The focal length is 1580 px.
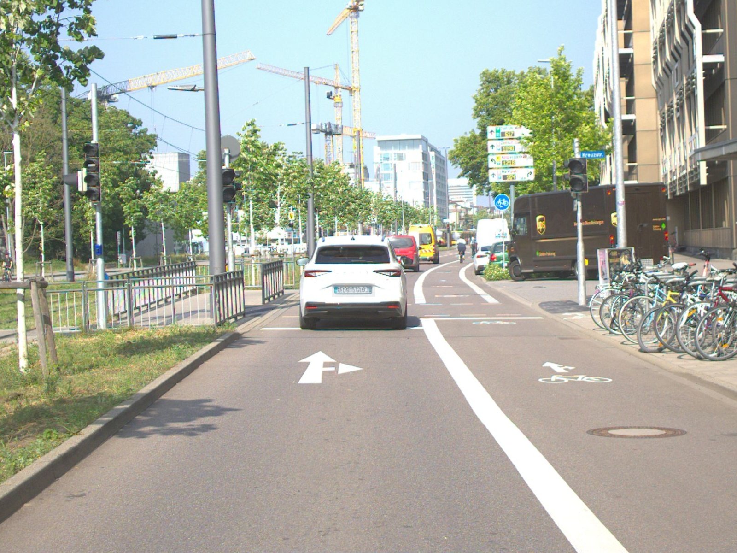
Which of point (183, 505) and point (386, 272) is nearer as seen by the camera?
point (183, 505)

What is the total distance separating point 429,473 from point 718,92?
2285 inches

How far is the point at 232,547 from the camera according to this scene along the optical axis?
781 cm

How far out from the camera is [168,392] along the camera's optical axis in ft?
50.1

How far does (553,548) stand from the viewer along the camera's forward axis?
789cm

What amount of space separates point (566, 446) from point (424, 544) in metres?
3.92

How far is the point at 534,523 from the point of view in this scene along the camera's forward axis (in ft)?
28.2

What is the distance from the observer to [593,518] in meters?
8.78

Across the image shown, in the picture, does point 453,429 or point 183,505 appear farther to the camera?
point 453,429

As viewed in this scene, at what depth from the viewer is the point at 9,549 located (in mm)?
7794

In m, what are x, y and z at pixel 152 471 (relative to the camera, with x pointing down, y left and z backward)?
(1.28, 1.43, -10.44)

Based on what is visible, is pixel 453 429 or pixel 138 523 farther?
pixel 453 429

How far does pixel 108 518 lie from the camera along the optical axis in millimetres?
8656

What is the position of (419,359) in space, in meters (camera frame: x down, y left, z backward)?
(1.06, -0.66, -20.17)

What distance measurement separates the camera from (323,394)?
15.7m

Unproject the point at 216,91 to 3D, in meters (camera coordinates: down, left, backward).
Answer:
(-3.62, 3.00, -31.14)

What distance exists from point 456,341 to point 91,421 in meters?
11.7

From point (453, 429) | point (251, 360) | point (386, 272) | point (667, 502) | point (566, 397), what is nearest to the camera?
point (667, 502)

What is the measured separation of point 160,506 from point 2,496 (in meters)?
0.94

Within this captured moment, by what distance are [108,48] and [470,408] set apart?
250 inches

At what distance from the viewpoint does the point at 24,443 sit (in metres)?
11.2

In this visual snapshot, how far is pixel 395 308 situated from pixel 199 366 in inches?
316

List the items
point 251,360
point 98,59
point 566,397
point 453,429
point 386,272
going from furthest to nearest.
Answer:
point 386,272, point 251,360, point 98,59, point 566,397, point 453,429
